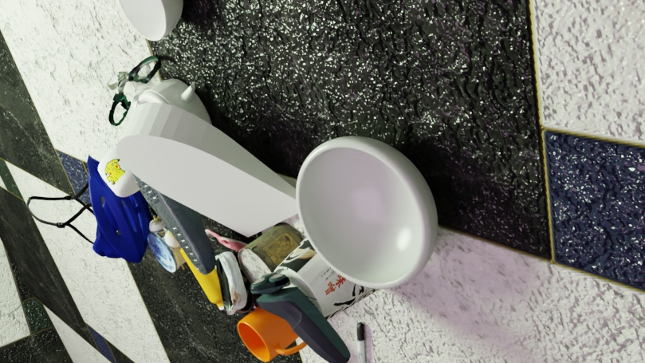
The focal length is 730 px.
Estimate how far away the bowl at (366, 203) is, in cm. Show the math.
Edges: (367, 138), (367, 287)
Physical size ≈ 16.7 cm
Size in pixels = 287 - 138 = 149 px
Depth = focal length × physical size / size in pixels = 730 × 16.7 / 149 = 81.8 cm
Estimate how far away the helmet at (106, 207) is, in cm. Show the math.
Edges: (86, 160), (148, 246)
Physical size ≈ 20.7 cm
Size in pixels = √((148 - 86)² + (246 - 160)²) = 106 px
Depth = focal length × physical size / size in pixels = 730 × 20.7 / 106 = 142.6 cm
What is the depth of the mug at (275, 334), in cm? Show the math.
Edges: (253, 309), (292, 354)
Physical size ≈ 9.4 cm
Size in pixels = √((292 - 253)² + (354 - 309)²) = 60 px
Depth = focal length × physical size / size in pixels = 730 × 9.4 / 60 = 114.4 cm
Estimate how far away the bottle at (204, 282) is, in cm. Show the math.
Edges: (181, 248), (220, 310)
Physical size ≈ 13.6 cm
Size in pixels = √((220 - 181)² + (310 - 248)²) = 73 px
Depth = focal length × physical size / size in pixels = 730 × 13.6 / 73 = 136.0 cm
